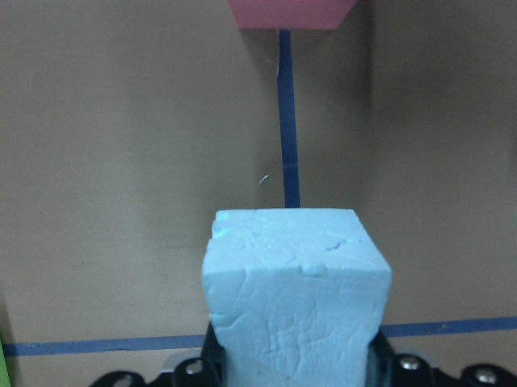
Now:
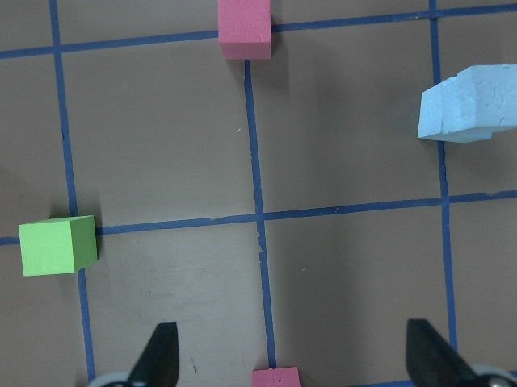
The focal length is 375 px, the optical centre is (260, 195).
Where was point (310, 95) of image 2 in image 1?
[413, 110]
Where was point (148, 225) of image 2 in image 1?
[95, 340]
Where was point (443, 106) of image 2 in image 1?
out of view
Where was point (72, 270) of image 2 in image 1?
out of view
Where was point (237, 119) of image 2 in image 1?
[260, 155]
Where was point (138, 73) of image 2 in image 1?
[58, 55]
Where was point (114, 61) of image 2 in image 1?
[6, 27]
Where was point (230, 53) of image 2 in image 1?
[252, 16]
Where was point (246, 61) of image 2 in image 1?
[284, 34]
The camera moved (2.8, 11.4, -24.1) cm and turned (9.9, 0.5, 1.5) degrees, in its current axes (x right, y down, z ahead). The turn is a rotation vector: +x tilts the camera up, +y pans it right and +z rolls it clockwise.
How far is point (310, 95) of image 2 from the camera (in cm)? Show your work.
In image 1: (413, 110)
Lens distortion: small
Corrected for the turn = (413, 110) rotated by (-9.9, -0.5, -1.5) degrees = (404, 173)
Disparity in x = 404 - 310 = 94 px
Pixels from centre = 404 - 260 = 144 px
Depth = (focal length * move right - pixels from centre * move ahead) / disparity = (375 * 2.8 - 144 * (-24.1)) / 94 = (1050 - (-3470.4)) / 94 = 4520.4 / 94 = 48.1 cm
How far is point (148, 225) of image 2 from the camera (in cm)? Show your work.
In image 1: (95, 340)
Lens distortion: small
Corrected for the turn = (95, 340) rotated by (-9.9, -0.5, -1.5) degrees = (81, 426)
Disparity in y = 426 - 225 = 201 px
Pixels from centre = 426 - 195 = 231 px
Depth = (focal length * move down - pixels from centre * move ahead) / disparity = (375 * 11.4 - 231 * (-24.1)) / 201 = (4275 - (-5567.1)) / 201 = 9842.1 / 201 = 49.0 cm
